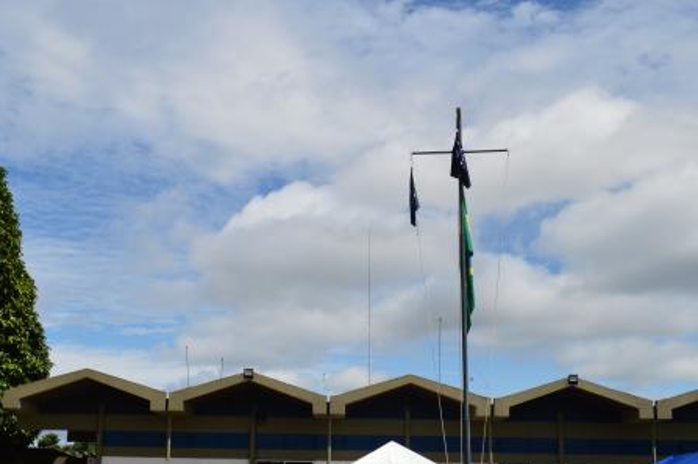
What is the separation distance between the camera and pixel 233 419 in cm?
2803

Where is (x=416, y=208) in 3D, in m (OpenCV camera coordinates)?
(1.31, -0.45, 19.87)

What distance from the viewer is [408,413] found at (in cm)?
2830

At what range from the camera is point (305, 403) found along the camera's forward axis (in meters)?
28.1

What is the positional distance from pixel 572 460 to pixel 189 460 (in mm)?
10753

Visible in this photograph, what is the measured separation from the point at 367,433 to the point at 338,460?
1112 millimetres

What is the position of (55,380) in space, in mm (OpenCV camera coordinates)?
(-7752, 3923, 26596)

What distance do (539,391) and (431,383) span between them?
3.00 meters

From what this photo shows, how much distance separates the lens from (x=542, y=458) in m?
28.5

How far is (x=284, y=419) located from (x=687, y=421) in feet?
37.7

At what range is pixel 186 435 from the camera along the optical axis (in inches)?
1096

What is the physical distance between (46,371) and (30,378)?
1273mm

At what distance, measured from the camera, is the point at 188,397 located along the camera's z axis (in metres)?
26.9

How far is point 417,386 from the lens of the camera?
1079 inches

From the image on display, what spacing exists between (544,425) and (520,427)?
0.70 m

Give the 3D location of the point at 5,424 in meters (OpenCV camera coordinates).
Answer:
(-11.17, 6.25, 32.66)

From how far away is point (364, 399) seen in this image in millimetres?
27582

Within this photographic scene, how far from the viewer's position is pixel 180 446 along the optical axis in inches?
1093
